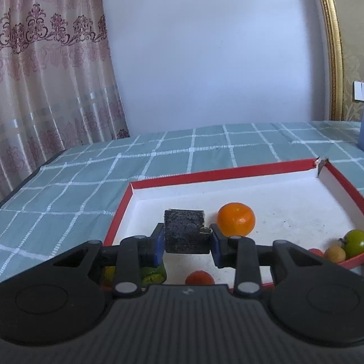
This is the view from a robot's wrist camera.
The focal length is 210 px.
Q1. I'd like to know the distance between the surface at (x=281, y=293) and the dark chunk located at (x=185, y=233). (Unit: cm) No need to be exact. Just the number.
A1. 9

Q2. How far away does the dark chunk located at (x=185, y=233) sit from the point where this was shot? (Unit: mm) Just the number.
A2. 137

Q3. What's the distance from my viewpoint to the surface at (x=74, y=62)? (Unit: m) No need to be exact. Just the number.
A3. 0.92

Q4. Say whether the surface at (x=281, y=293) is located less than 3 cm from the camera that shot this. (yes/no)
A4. no

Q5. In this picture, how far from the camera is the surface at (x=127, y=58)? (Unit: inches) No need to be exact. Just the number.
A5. 42

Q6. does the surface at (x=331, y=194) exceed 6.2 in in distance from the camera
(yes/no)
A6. yes

